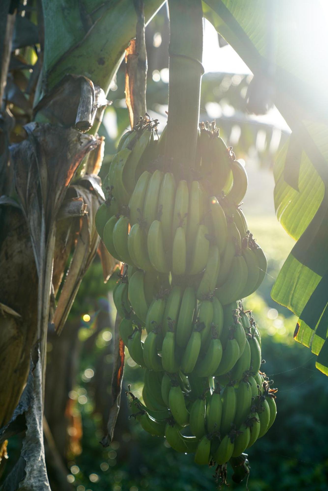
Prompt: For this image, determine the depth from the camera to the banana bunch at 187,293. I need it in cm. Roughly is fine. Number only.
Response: 127

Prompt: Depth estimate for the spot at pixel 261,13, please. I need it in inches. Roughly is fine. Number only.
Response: 53

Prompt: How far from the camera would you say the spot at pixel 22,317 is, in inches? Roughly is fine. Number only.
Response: 58

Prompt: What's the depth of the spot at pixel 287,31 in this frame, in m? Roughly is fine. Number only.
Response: 1.40

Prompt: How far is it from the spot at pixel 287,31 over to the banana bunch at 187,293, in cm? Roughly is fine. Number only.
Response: 65

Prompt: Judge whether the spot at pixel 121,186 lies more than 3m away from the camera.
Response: no

